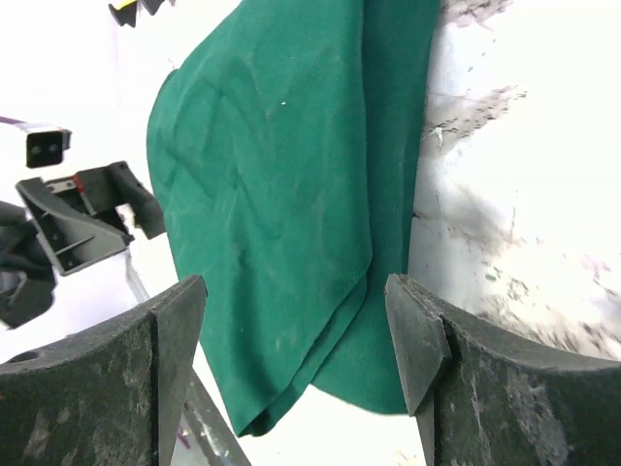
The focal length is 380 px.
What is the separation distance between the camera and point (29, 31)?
627mm

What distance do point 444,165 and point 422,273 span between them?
5.8 cm

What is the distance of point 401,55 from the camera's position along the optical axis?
0.161 metres

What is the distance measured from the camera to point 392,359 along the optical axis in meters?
0.171

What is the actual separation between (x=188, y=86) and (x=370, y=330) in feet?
0.650

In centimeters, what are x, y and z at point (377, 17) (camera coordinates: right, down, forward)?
(2.7, -8.8, 15.4)

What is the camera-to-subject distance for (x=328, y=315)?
17.0 centimetres

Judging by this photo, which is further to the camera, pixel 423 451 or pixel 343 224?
pixel 343 224

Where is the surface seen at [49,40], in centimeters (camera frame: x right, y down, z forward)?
(-44.9, -33.3, 64.6)

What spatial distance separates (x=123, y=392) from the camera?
82 mm

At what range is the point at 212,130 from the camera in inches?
9.62

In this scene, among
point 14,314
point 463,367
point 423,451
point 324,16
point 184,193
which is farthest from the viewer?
point 14,314

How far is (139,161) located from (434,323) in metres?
0.682

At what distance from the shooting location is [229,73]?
0.677 ft

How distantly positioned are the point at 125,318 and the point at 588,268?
0.524ft

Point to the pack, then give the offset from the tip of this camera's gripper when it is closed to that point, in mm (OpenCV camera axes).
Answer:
(281, 165), offset (-7, -51, 30)

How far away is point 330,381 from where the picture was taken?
7.39 inches

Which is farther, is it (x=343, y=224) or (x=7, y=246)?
(x=7, y=246)
